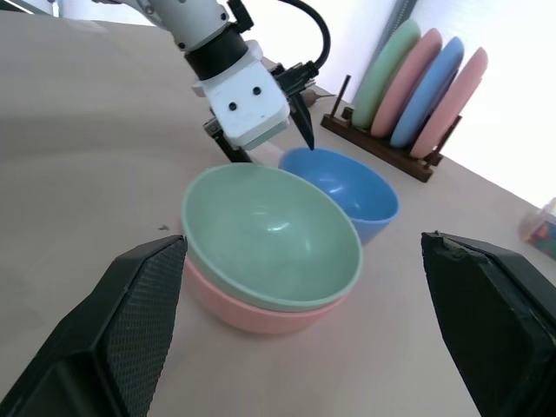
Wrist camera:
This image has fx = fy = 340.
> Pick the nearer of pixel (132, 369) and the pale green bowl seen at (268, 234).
Pixel (132, 369)
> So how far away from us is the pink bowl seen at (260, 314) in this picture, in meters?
About 0.206 meters
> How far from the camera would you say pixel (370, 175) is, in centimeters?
About 40.8 centimeters
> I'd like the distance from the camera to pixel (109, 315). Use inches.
About 2.4 inches
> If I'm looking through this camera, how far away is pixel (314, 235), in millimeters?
About 299 millimeters
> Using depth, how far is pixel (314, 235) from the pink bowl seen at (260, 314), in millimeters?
About 110 millimeters
